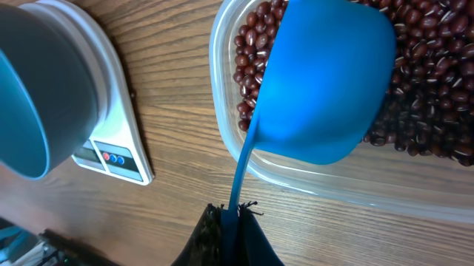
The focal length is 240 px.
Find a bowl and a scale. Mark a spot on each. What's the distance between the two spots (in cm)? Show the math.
Bowl: pixel (48, 100), depth ≈ 18.5 cm
Scale: pixel (111, 154), depth ≈ 31.1 cm
Offset in the image plane ≈ 5.6 cm
Depth offset = 31.1 - 18.5 = 12.6 cm
Straight-line distance = sqrt(offset in the image plane^2 + depth offset^2) = sqrt(5.6^2 + 12.6^2) = 13.8 cm
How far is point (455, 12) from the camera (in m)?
0.109
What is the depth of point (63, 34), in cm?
21.8
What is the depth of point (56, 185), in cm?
47.9
